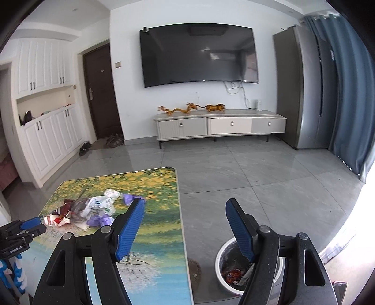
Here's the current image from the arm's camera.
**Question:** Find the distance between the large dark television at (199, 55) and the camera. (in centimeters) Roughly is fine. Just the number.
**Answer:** 145

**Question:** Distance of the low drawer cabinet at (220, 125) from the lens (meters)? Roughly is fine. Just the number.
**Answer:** 1.70

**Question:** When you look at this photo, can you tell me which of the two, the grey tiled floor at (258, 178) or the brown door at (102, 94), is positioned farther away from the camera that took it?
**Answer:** brown door

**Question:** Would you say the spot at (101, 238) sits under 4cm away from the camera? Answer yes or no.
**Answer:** No

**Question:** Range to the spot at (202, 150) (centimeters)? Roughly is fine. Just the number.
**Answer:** 172

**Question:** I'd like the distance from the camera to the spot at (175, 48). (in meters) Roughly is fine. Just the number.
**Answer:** 1.40

